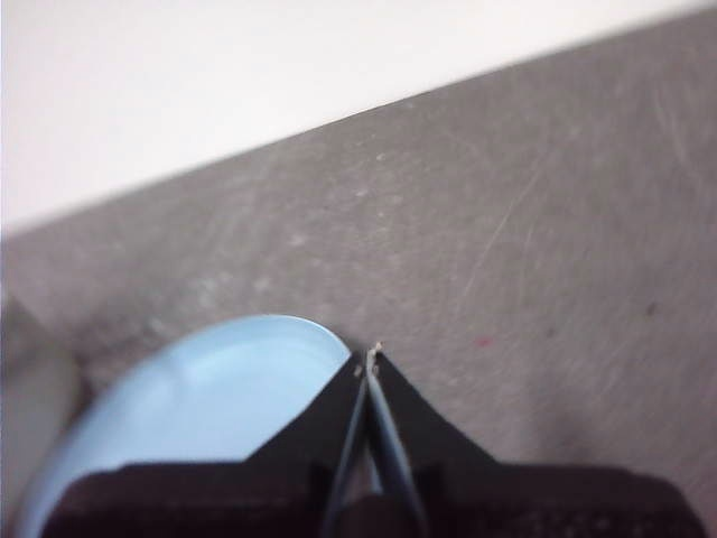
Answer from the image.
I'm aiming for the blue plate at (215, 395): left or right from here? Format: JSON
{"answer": "left"}
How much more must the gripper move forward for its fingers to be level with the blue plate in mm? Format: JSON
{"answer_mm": 168}
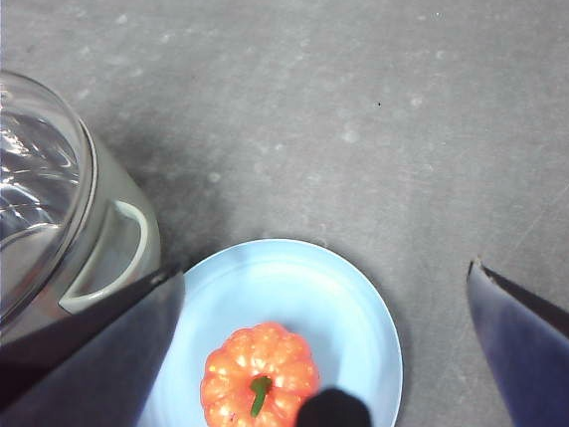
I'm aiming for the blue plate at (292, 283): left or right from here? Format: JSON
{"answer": "left"}
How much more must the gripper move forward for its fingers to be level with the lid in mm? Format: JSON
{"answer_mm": 243}
